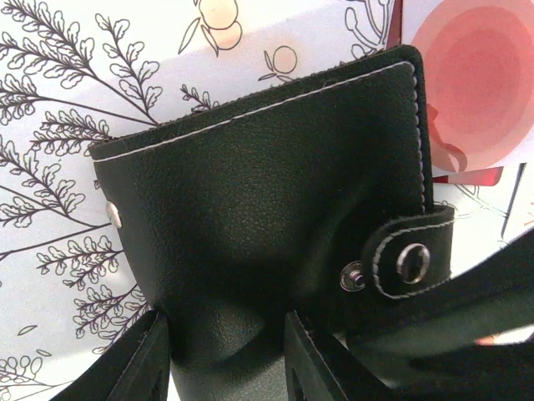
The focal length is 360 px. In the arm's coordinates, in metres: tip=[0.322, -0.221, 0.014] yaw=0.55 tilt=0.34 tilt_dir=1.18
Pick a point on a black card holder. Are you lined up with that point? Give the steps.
Black card holder: pixel (259, 184)
Going straight down, the gripper lands at: (228, 330)
Error right in the picture ≈ 0.005 m
Error up in the picture ≈ 0.040 m
Picture right, in the arm's axes = (cos(yaw), sin(yaw)) = (cos(0.55), sin(0.55)) = (0.853, 0.523)
Picture up, in the arm's axes = (-sin(yaw), cos(yaw)) = (-0.523, 0.853)
Move = error right · picture right + error up · picture up = 0.005 · (0.853, 0.523) + 0.040 · (-0.523, 0.853) = (-0.017, 0.037) m
Goal = tip + move = (0.322, -0.221) + (-0.017, 0.037) = (0.305, -0.184) m
Distance to move = √((-0.017)² + 0.037²) = 0.041 m
Lined up (within 0.02 m)? 0.041 ≥ 0.02, so no
